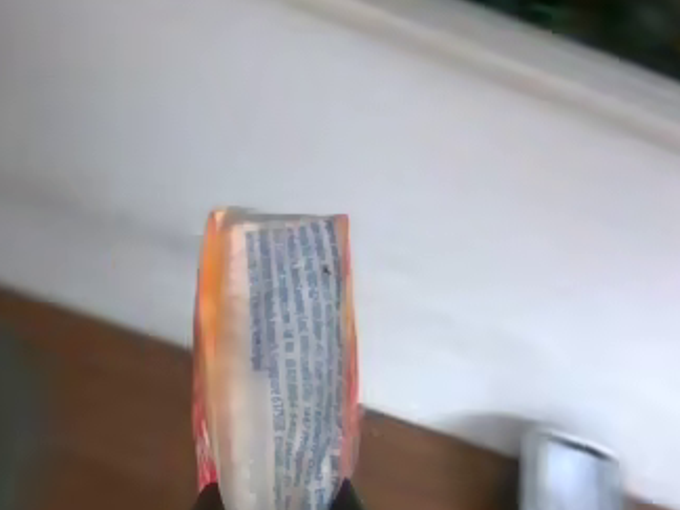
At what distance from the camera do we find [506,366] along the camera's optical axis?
25.20 inches

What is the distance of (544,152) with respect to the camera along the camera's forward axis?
0.51 meters

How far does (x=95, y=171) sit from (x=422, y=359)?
13.54 inches

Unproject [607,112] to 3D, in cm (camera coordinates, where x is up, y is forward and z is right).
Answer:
(9.7, 48.3, 18.1)

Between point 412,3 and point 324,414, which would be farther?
point 412,3

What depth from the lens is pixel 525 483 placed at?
2.131 ft

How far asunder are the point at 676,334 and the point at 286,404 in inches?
22.84

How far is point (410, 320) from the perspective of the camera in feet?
2.05

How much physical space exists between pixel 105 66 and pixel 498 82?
29.2 cm

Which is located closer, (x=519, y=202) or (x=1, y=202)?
(x=519, y=202)

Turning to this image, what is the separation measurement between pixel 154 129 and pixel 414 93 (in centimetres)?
20.8

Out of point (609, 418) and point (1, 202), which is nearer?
point (1, 202)

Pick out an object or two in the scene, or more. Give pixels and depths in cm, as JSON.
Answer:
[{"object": "orange packet", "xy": [278, 338], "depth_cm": 9.0}]

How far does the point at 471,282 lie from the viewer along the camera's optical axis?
1.928ft

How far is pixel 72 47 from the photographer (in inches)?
20.10

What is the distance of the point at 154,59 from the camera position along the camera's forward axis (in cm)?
50.9

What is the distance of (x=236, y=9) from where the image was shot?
47.8 centimetres

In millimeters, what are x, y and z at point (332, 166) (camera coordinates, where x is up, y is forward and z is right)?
(69, 541, -7)
